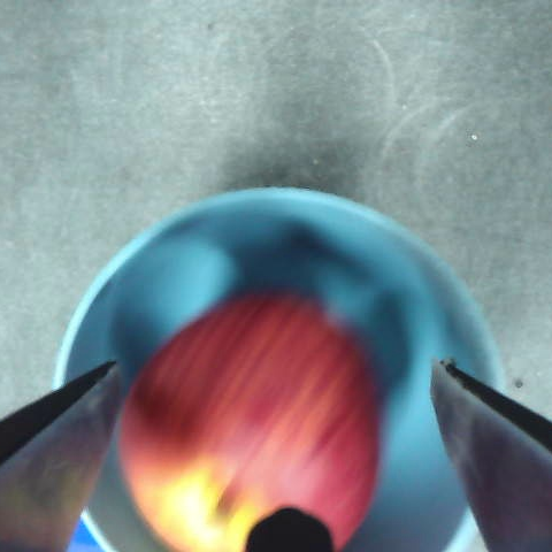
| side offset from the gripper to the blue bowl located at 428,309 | Right: 4.6 centimetres. |
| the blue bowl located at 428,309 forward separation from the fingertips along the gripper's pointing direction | 3.1 centimetres. |
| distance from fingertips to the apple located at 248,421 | 1.4 centimetres. |
